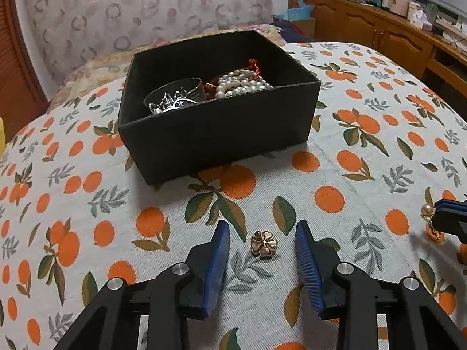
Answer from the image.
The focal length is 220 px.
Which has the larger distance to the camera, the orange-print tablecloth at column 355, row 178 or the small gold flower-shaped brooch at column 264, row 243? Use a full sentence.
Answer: Of the orange-print tablecloth at column 355, row 178 and the small gold flower-shaped brooch at column 264, row 243, the more remote from the camera is the orange-print tablecloth.
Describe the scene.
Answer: An open black box holding beaded jewelry and other trinkets sits on a table with a patterned cloth. Dark gripper fingers are on either side of a small gold flower-shaped piece in front of it. Wooden cabinets and an upholstered chair or sofa back are visible in the background.
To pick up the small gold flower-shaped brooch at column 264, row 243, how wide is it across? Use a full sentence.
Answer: The width across the small gold flower-shaped brooch at column 264, row 243 works out to 15 mm.
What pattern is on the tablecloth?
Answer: It has orange round fruit-like shapes with green and grey leaves on a white background.
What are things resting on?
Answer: They are on a table covered with a printed cloth.
